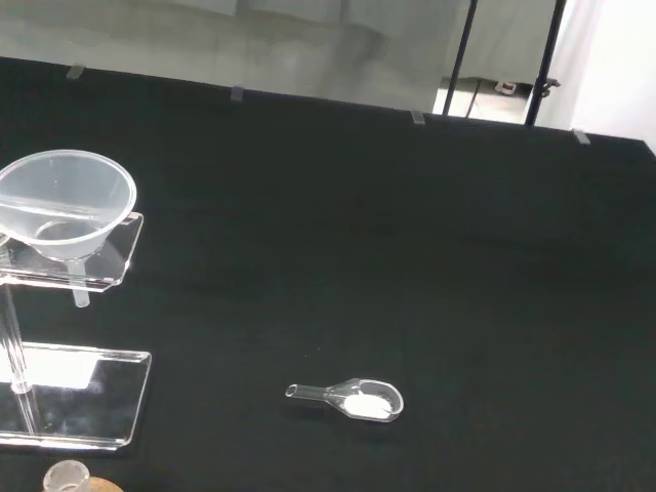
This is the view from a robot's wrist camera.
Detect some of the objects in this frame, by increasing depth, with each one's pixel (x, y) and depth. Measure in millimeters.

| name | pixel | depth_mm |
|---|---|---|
| clear plastic funnel | [64, 204] | 437 |
| clear glass tube | [10, 337] | 490 |
| clear acrylic stand | [52, 396] | 537 |
| clear glass scoop | [371, 400] | 579 |
| black metal pole | [534, 107] | 1261 |

